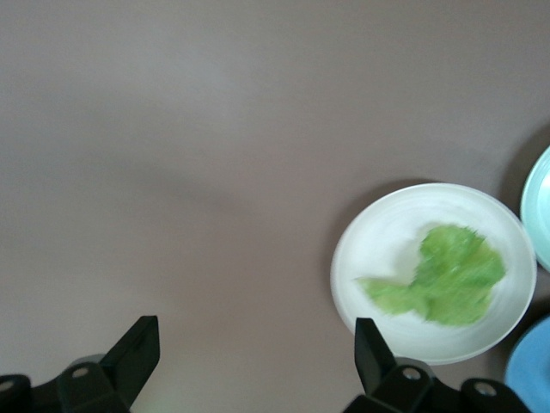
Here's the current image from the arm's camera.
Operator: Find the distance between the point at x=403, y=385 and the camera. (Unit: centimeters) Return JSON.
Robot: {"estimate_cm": 10.0}
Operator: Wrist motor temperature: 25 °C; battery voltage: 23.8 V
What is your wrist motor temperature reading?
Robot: 25 °C
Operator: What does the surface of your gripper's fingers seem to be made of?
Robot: Black plastic or coated metal
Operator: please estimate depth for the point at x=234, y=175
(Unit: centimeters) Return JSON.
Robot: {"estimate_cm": 43.6}
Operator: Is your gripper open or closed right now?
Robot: My gripper is open, with a wide gap between its two black fingers.
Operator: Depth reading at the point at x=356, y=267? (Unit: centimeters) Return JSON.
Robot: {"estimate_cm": 42.2}
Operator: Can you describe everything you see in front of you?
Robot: I see a plain greyish surface with a round white plate holding a piece of green lettuce. Parts of a pale turquoise dish and a blue dish show at the right edge. My two black gripper fingers are visible along the bottom.
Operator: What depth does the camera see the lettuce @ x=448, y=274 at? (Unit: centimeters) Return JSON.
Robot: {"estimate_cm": 40.0}
